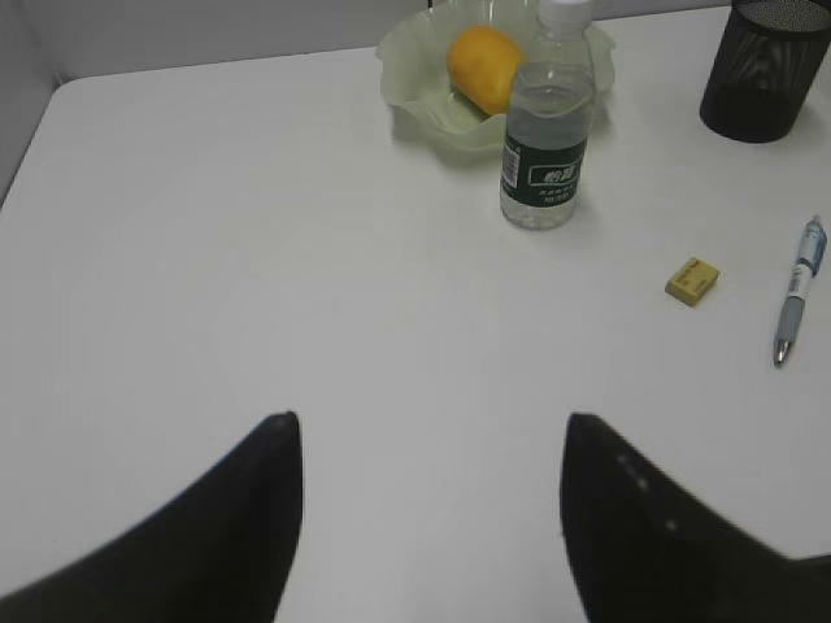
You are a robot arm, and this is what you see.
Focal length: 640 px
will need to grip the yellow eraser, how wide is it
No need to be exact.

22 millimetres

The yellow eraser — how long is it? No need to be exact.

33 millimetres

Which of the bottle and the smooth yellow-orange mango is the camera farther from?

The smooth yellow-orange mango

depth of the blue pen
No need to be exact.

459 millimetres

